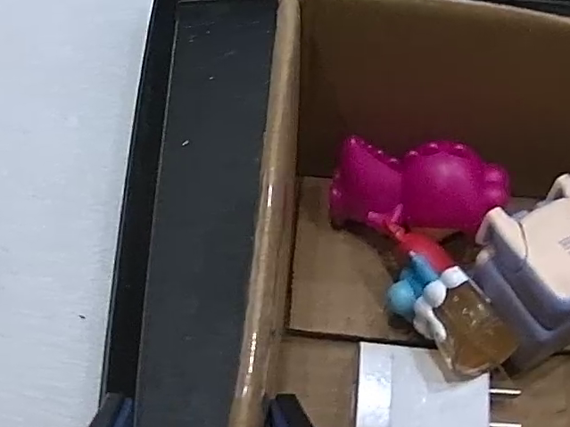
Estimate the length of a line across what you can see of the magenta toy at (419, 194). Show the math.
Actual size: about 3.0 cm
Edges: (417, 228), (422, 145)
Size in the image = sqrt((422 - 417)^2 + (228 - 145)^2) = 83 px
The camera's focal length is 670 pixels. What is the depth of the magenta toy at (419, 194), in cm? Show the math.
Distance = focal length * actual size / size in the image = 670 * 3.0 / 83 = 24.2 cm
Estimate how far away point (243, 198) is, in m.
0.28
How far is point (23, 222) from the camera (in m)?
0.29
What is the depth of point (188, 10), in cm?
34.1
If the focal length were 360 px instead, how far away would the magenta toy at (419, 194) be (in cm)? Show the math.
Distance = focal length * actual size / size in the image = 360 * 3.0 / 83 = 13.0 cm
